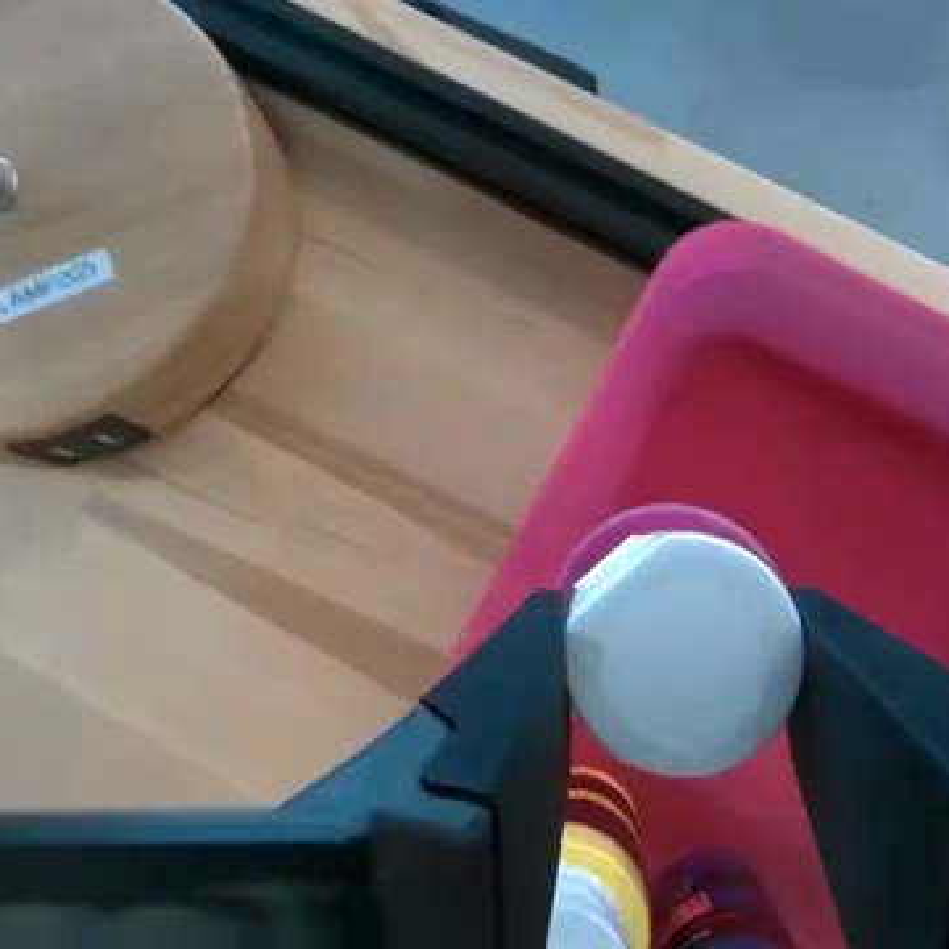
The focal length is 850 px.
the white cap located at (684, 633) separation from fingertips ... 15 mm
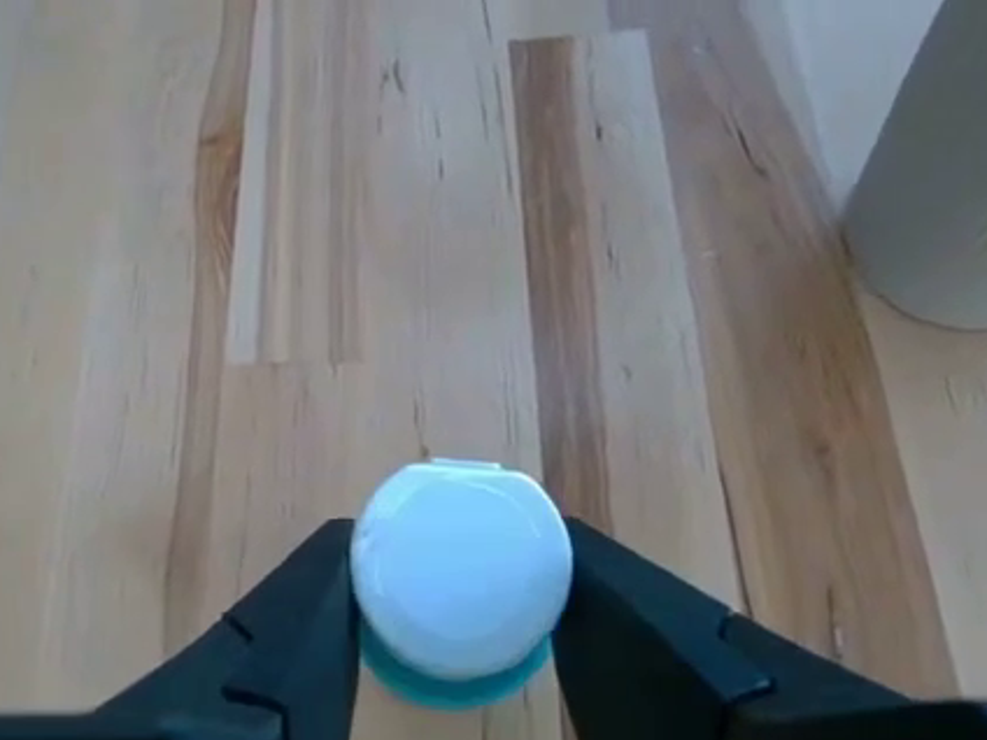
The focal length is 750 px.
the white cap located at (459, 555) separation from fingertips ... 20 mm
